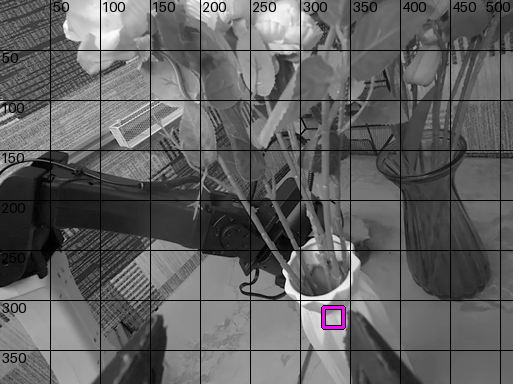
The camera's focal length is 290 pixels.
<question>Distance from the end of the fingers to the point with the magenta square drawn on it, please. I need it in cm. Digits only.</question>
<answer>16.9</answer>
